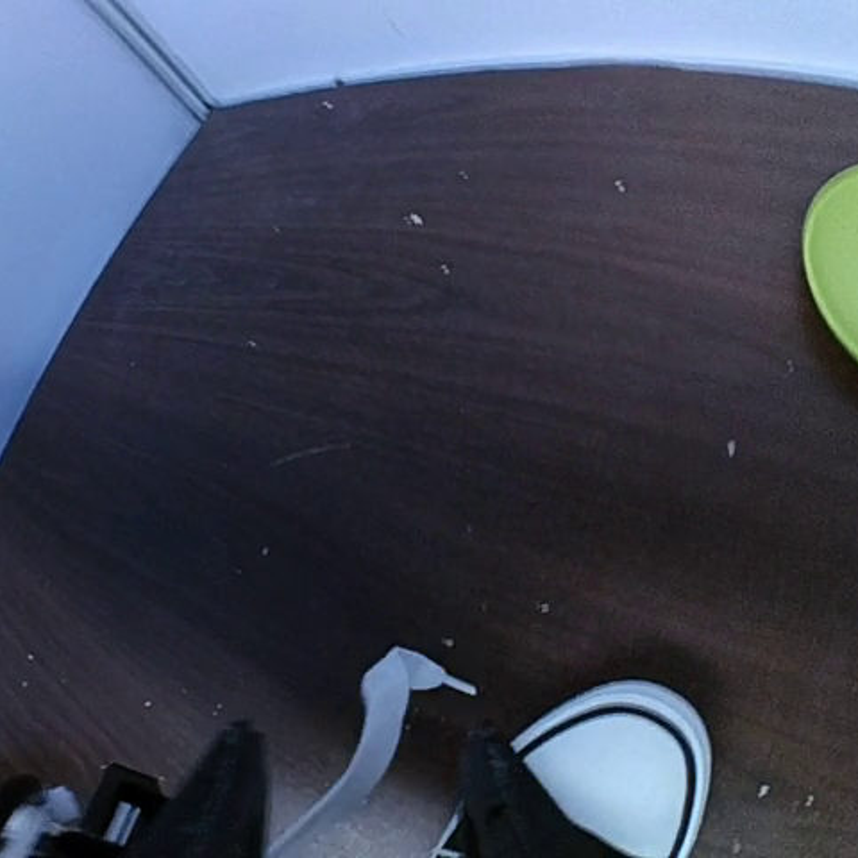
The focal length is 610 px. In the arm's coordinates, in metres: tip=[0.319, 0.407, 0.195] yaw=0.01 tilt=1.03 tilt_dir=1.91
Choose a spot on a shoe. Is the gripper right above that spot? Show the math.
Shoe: at (621, 758)
Where the gripper would land: (544, 737)
Offset right in the image: about 0.029 m
Offset up in the image: about -0.012 m
Image right, in the arm's axes = (cos(yaw), sin(yaw)) = (cos(0.01), sin(0.01)) = (1.000, 0.010)
Image up, in the arm's axes = (-sin(yaw), cos(yaw)) = (-0.010, 1.000)
Move = offset right * image right + offset up * image up = 0.029 * (1.000, 0.010) + (-0.012) * (-0.010, 1.000) = (0.029, -0.012) m
New position = tip + move = (0.319, 0.407) + (0.029, -0.012) = (0.348, 0.395) m
Length of the move = sqrt(0.029^2 + (-0.012)^2) = 0.031 m
Lined up (within 0.02 m)? 0.031 >= 0.02, so no
